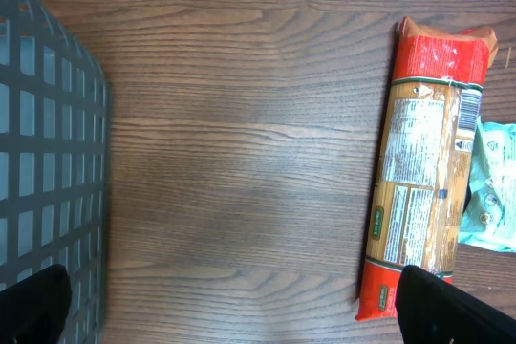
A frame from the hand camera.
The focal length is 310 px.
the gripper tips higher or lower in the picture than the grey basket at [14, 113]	lower
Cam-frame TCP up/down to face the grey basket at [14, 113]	up
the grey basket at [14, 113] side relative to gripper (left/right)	left
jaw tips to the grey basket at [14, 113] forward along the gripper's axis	11.6 cm
